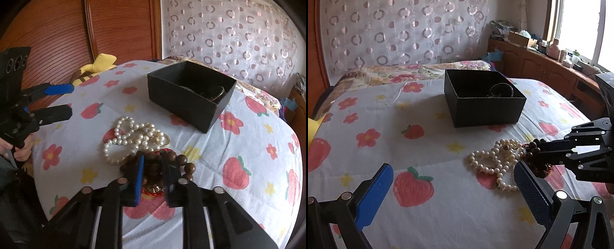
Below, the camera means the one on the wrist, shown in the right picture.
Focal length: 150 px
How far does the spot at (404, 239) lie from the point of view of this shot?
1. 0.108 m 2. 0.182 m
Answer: 1.
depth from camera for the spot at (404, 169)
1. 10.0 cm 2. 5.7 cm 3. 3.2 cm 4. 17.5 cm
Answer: 4.
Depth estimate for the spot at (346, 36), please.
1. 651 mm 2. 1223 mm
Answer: 2.
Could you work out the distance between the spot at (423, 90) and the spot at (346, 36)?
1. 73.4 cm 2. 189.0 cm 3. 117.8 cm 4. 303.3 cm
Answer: 2.
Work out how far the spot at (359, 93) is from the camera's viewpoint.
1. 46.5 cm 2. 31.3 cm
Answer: 2.
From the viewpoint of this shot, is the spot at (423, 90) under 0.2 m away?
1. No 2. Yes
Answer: 1.
